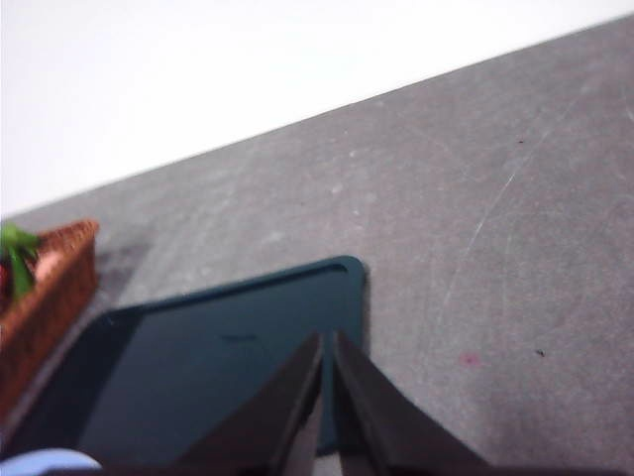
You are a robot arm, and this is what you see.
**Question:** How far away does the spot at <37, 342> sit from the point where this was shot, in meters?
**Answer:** 0.397 meters

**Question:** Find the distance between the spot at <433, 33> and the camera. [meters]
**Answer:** 0.638 meters

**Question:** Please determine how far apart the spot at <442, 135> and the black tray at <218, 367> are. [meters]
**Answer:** 0.350 meters

